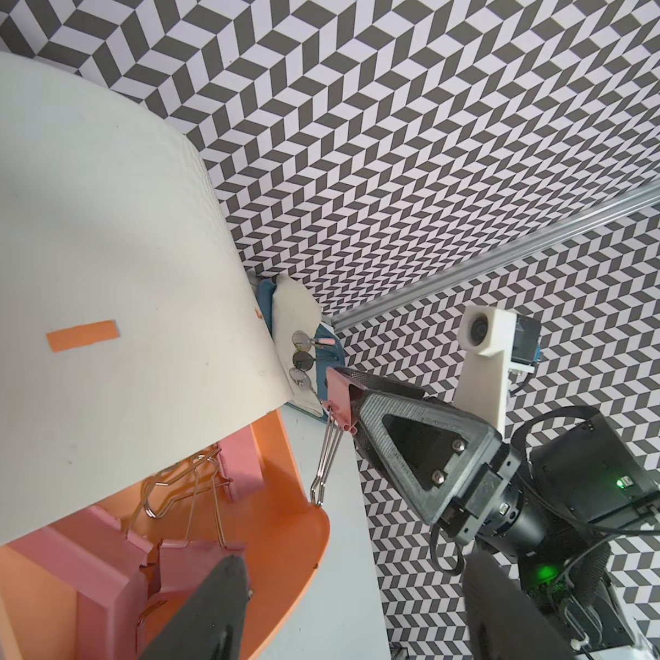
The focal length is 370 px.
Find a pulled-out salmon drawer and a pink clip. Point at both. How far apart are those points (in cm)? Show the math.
Pulled-out salmon drawer: pixel (293, 539), depth: about 25.8 cm
Pink clip: pixel (238, 457), depth: about 26.4 cm
Gap across the image: about 6.5 cm
Depth gap = 26.4 - 25.8 = 0.6 cm
Straight-line distance = sqrt(gap across the image^2 + depth gap^2) = sqrt(6.5^2 + 0.6^2) = 6.5 cm
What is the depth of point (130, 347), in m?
0.15
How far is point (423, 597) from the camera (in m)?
0.82
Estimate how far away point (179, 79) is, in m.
0.36
